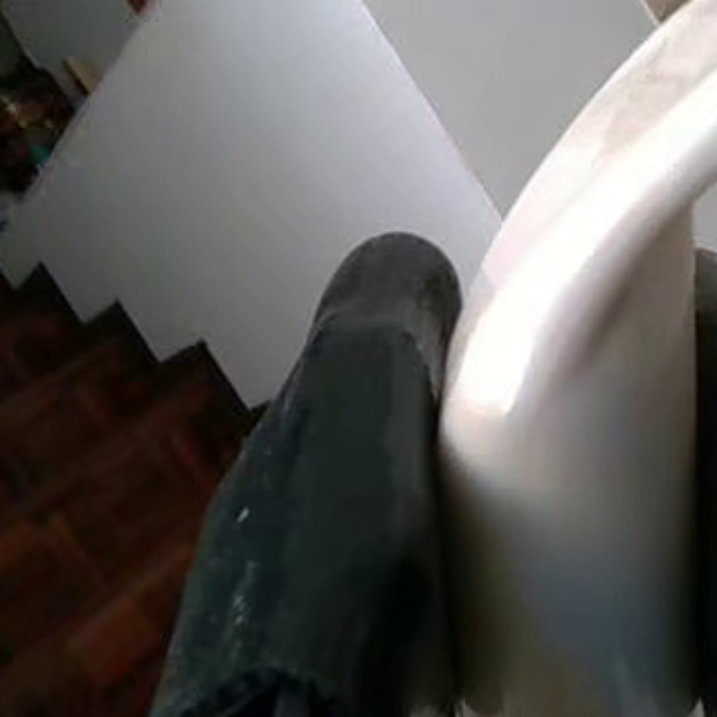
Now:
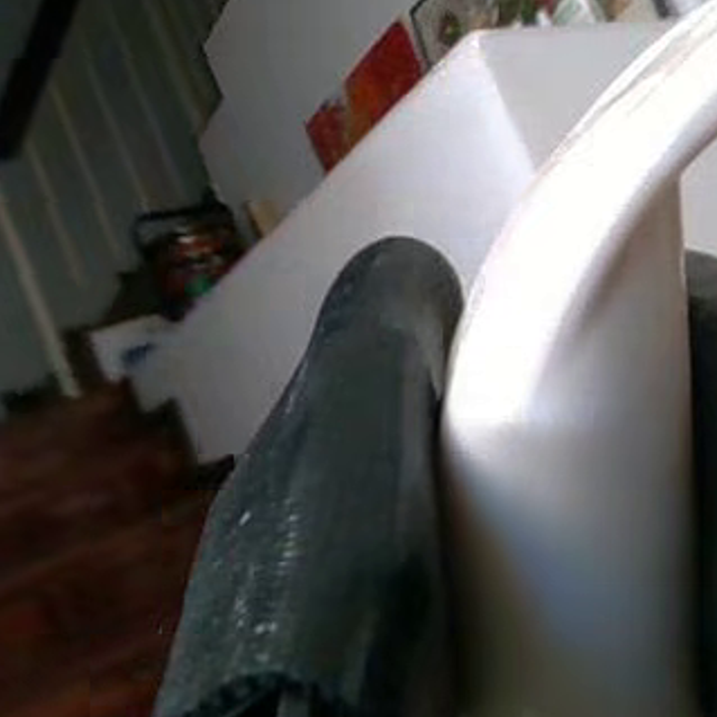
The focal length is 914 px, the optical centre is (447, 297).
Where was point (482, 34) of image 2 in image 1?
out of view
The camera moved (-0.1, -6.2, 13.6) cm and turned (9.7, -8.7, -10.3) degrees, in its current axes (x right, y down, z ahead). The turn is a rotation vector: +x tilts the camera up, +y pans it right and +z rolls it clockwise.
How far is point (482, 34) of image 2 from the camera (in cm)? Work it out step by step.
In image 1: out of view, so can't triangulate
Depth ≈ 91.7 cm
